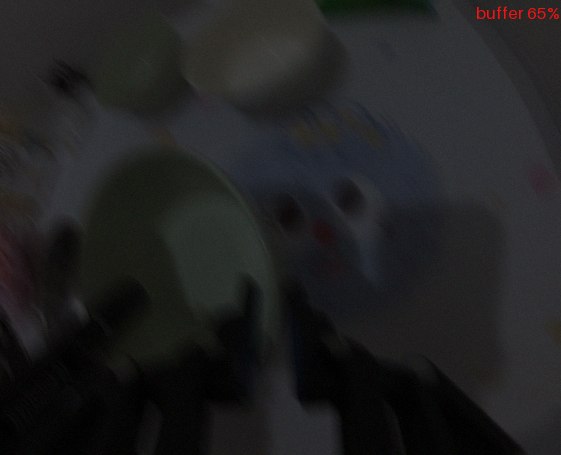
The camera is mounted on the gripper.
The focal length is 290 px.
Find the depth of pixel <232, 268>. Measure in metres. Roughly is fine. about 0.15 m
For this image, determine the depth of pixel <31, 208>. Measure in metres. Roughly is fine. about 0.34 m
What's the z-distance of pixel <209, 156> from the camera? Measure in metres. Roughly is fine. about 0.24 m
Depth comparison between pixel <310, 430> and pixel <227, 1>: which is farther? pixel <227, 1>
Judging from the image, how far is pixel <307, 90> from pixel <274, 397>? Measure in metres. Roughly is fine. about 0.24 m
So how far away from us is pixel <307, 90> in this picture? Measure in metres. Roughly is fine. about 0.20 m
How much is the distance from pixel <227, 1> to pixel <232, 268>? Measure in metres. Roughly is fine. about 0.33 m
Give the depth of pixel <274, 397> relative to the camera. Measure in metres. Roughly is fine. about 0.20 m
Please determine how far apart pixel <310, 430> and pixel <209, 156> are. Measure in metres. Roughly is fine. about 0.25 m
